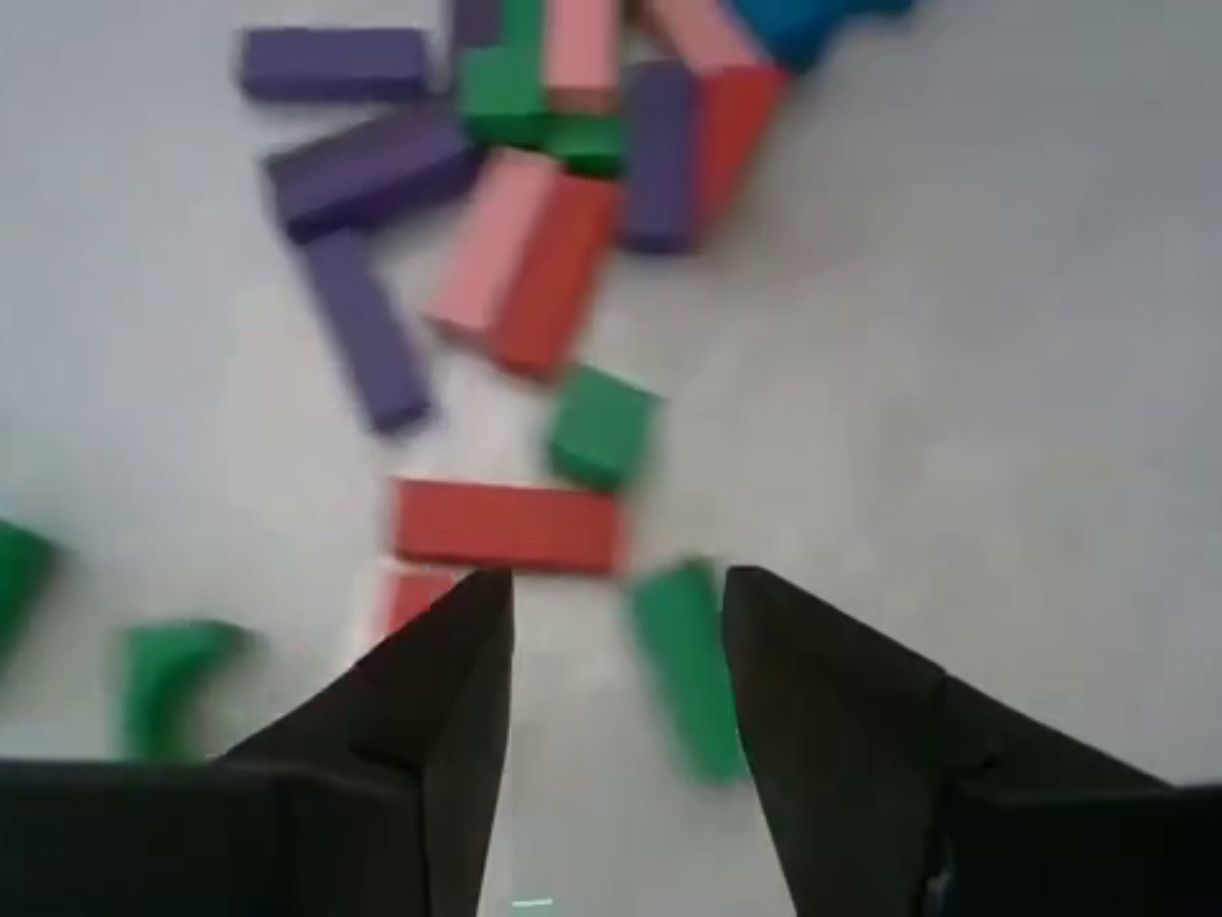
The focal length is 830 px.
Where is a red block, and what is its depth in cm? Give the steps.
Location: (510, 520)
Edges: (389, 518), (625, 536)
Size in pixels = sqrt((625 - 389)^2 + (536 - 518)^2) = 237 px
True size: about 7.5 cm
Depth = focal length * true size / size in pixels = 830 * 7.5 / 237 = 26.3 cm
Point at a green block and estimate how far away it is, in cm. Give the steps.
Location: (678, 668)
Edges: (669, 567), (699, 781)
Size in pixels = sqrt((699 - 669)^2 + (781 - 567)^2) = 216 px
True size: about 6.0 cm
Depth = focal length * true size / size in pixels = 830 * 6.0 / 216 = 23.1 cm
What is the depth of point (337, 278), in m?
0.291
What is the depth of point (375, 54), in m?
0.321
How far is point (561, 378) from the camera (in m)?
0.289
